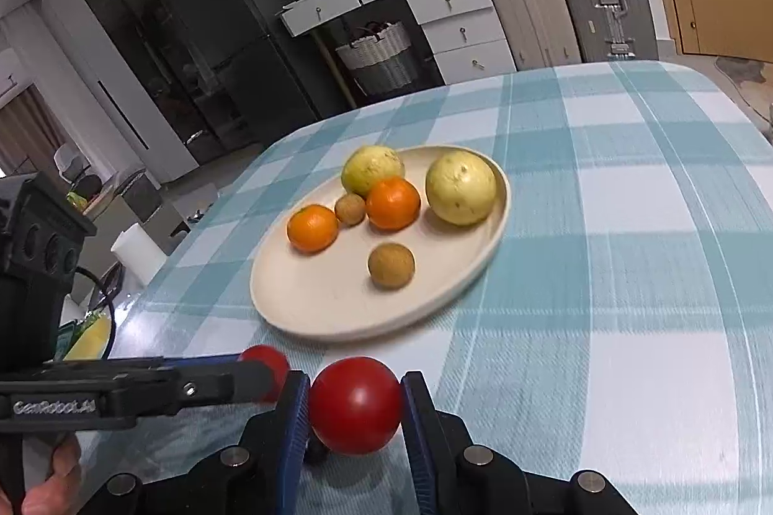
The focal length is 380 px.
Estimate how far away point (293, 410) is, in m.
0.097
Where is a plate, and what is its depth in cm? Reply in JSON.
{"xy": [323, 297], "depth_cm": 26.6}
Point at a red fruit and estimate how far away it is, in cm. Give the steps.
Position in the image: (354, 398)
Edge pixels: (354, 357), (354, 454)
Span in the image = 454 − 357 = 97 px
Real span ≈ 3.0 cm
Depth = focal length × real span ÷ span in the image = 380 × 3.0 ÷ 97 = 11.8 cm
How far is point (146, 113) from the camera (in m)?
2.470
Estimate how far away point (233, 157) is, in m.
2.601
